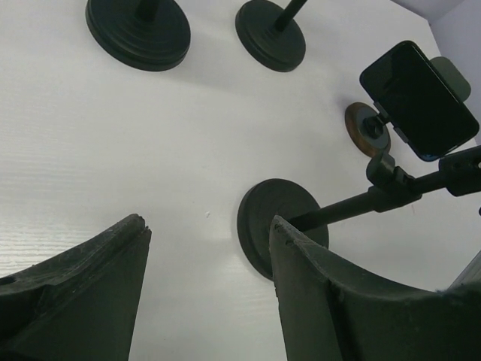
1. When adding a border on one side to centre the black base plate @ (148, 44), which side gets the border, left or right?
Left
2. If I pad the canvas so the dark phone @ (402, 83) ends up centred, which side needs no padding, left or right?
Left
